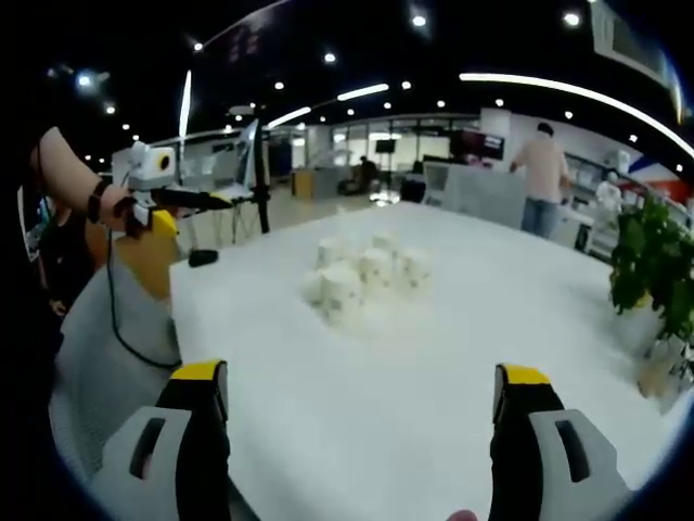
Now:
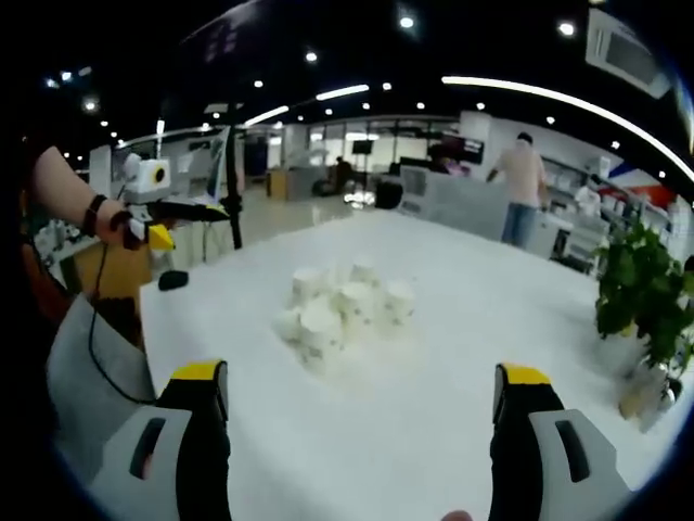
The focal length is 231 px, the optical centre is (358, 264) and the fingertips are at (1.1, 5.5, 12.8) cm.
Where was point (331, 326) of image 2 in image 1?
[352, 280]
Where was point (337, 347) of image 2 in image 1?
[357, 301]
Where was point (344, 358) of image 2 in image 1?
[363, 313]
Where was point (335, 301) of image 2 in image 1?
[356, 264]
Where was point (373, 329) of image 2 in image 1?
[392, 290]
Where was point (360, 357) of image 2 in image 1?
[379, 315]
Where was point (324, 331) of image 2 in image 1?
[345, 283]
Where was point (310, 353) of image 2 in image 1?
[331, 306]
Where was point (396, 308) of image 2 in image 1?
[413, 270]
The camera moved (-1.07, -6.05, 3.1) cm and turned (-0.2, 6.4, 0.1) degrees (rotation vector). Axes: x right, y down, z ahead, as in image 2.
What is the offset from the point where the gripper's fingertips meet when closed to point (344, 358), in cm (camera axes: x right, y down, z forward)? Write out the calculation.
Match in image 1: (363, 313)
Lens distortion: too large to triangulate
Estimated depth ~ 33.5 cm
Right of the camera ~ -2.1 cm
Down from the camera ~ 14.5 cm
Offset = (right, down, depth) - fingertips = (-2.1, 14.5, 33.5) - (1.1, 5.5, 12.8) = (-3.2, 9.0, 20.7) cm
Is that point where the fingertips would close? no
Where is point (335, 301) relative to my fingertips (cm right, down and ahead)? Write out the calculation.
Match in image 1: (356, 264)
Lens distortion: small
Corrected for the turn = (356, 264) rotated by (0.2, -6.4, -0.1) degrees = (330, 263)
Parallax in y = 263 - 301 = -38 px
Pixels from centre = 263 - 264 = -1 px
Depth = (focal length * move down - pixels from centre * move ahead) / parallax = (231 * (-6.05) - (-1) * 3.1) / (-38) = (-1397.55 - (-3.1)) / (-38) = -1394.45 / (-38) = 36.7 cm
Right of the camera = (x - centre x) * depth / focal length = (335 - 358) * 36.7 / 231 = -3.7 cm
Down from the camera = (y - centre y) * depth / focal length = (301 - 264) * 36.7 / 231 = 5.9 cm
Offset = (right, down, depth) - fingertips = (-3.7, 5.9, 36.7) - (1.1, 5.5, 12.8) = (-4.8, 0.4, 23.9) cm
Is that point where the fingertips would close? no
